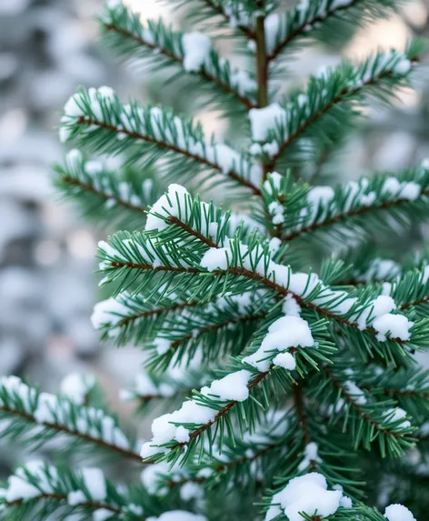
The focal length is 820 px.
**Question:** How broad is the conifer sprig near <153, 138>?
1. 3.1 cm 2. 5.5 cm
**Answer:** 2

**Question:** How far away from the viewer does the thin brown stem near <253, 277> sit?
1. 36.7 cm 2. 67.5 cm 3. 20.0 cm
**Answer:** 2

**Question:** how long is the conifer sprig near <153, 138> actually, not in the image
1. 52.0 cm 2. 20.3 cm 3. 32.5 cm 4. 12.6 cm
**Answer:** 2

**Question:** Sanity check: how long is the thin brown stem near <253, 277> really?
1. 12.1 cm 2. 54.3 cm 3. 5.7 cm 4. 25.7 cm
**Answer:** 4

